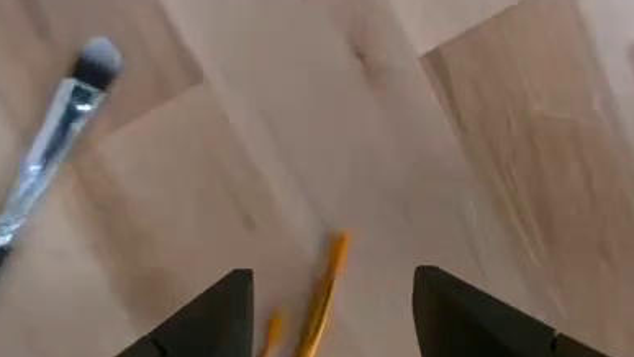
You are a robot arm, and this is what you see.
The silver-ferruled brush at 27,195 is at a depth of 0.12m.
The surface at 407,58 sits 0.12m from the camera.
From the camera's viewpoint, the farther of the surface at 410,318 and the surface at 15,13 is the surface at 410,318.
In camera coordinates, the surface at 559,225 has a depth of 0.14m.
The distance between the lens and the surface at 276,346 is 0.13m.
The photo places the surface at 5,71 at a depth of 0.12m.
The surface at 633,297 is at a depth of 0.14m.
